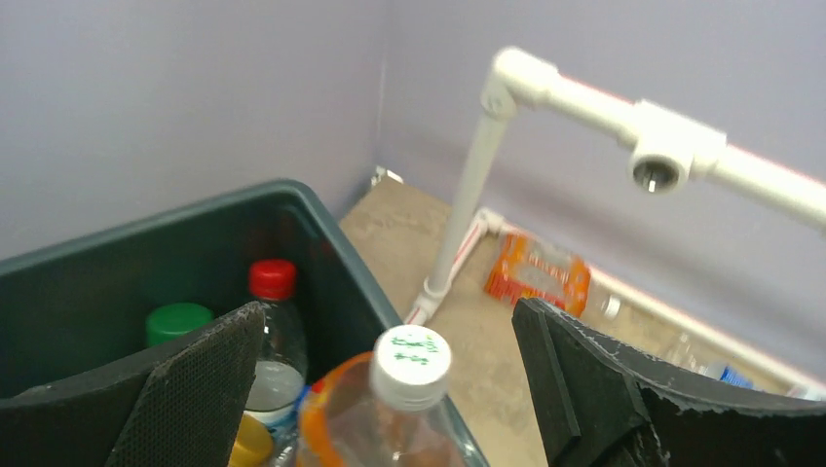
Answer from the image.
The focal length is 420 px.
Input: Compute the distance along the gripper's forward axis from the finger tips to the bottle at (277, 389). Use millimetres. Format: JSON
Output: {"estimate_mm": 42}
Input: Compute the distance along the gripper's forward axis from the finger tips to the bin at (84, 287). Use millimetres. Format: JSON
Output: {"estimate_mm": 61}
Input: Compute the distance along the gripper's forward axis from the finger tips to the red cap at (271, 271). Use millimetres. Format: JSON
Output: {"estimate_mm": 101}
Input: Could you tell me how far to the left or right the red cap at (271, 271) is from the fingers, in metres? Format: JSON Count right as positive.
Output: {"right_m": -0.098}
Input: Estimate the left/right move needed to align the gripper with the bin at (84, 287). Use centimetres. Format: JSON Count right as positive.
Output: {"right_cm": -19.2}
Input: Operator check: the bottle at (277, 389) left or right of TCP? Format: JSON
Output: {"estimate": "left"}
